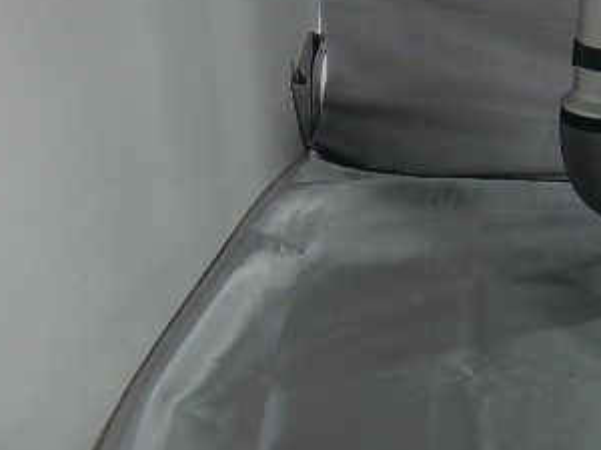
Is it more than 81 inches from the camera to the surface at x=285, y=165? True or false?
false
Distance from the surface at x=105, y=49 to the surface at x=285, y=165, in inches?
around 22.0 inches
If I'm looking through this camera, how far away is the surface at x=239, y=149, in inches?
around 41.4 inches
